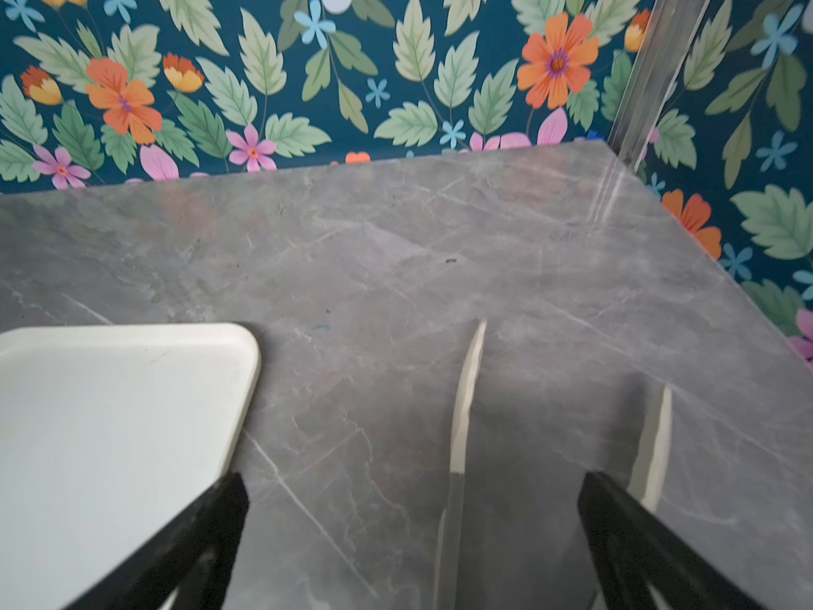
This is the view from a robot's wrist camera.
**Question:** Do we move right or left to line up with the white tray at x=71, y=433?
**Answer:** Left, I think.

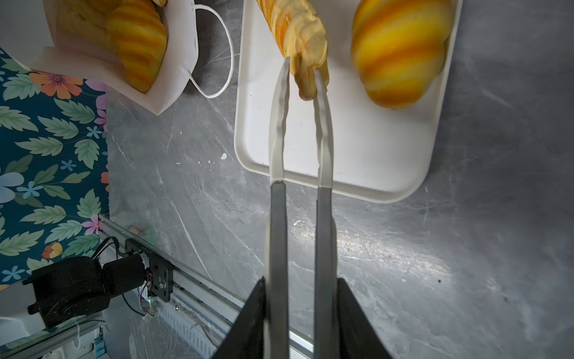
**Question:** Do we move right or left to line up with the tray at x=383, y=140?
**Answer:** Right, I think.

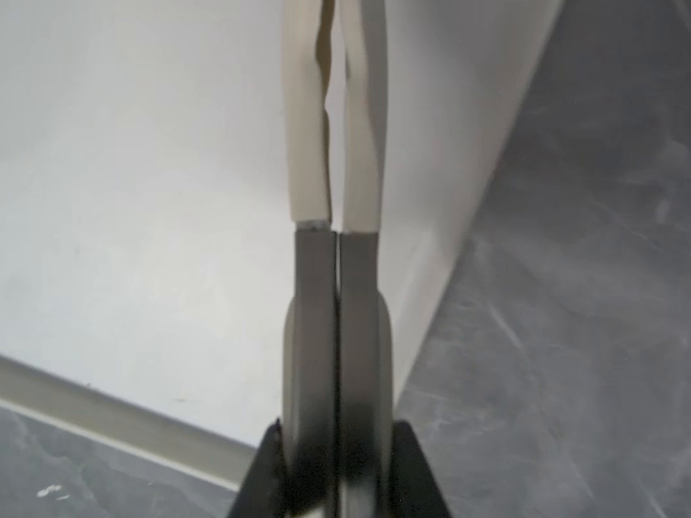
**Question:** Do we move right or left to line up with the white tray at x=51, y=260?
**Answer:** Left, I think.

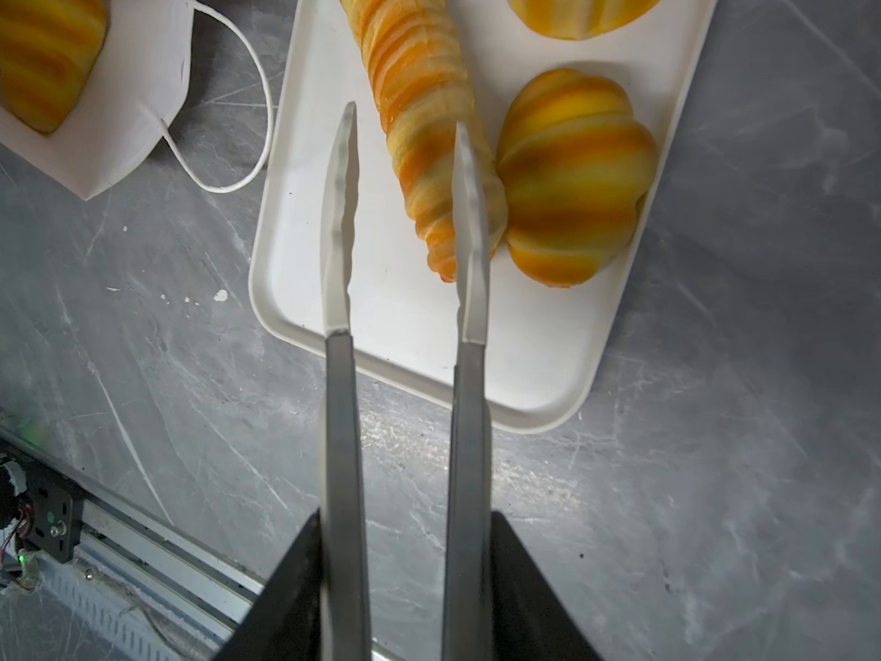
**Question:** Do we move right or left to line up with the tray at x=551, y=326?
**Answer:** Right, I think.

